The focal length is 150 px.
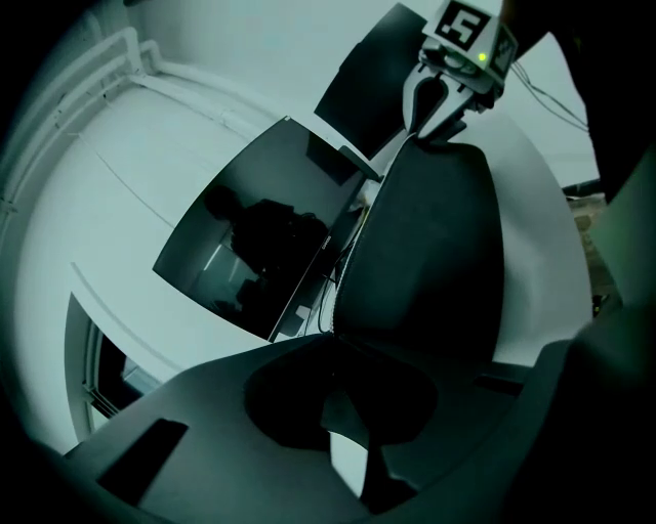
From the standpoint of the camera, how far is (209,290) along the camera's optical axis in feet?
1.015

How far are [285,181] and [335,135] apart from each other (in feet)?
1.577

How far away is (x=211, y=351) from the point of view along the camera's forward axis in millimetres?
448

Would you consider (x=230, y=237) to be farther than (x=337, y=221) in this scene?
No

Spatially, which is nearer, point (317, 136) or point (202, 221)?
point (202, 221)

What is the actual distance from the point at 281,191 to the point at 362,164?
454mm

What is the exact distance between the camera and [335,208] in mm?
458

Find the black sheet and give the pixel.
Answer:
[432, 256]

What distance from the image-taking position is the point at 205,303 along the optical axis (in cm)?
30.2

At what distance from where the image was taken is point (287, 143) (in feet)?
1.336

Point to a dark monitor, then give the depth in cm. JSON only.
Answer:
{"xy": [256, 246], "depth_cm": 36.3}

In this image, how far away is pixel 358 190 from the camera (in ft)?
1.638

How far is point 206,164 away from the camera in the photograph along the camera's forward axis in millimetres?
502

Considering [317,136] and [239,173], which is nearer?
[239,173]

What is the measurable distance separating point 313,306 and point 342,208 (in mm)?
338

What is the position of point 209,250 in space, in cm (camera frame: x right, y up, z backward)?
(-29.2, 2.4, -31.6)

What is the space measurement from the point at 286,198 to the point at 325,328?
0.373 m

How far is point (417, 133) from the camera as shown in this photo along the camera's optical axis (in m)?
0.158

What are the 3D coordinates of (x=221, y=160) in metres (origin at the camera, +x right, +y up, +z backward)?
(-0.486, 0.446, -0.532)
